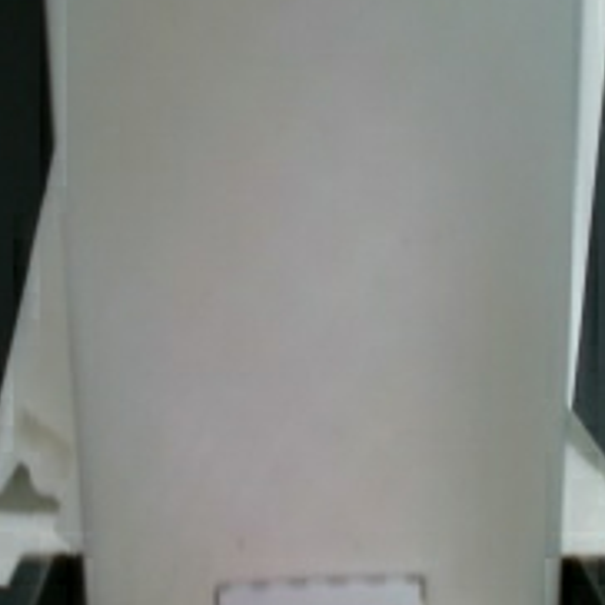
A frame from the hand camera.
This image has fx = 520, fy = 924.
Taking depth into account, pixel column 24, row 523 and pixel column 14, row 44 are 11 cm apart.
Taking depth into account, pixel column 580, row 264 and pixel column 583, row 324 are 8 cm apart.
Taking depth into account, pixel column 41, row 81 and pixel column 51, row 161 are 2 cm apart.
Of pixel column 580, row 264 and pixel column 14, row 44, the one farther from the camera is pixel column 14, row 44.
